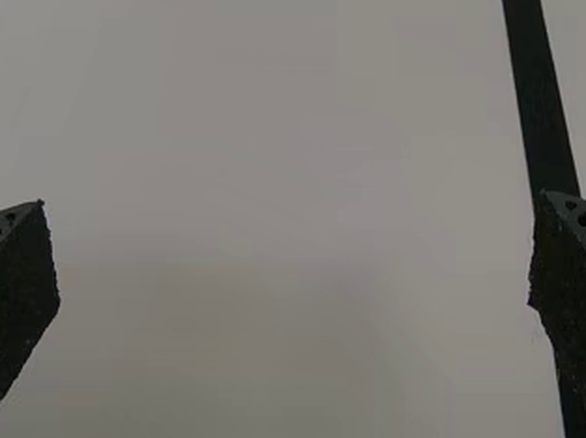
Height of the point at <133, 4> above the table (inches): 0.0
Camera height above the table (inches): 10.9
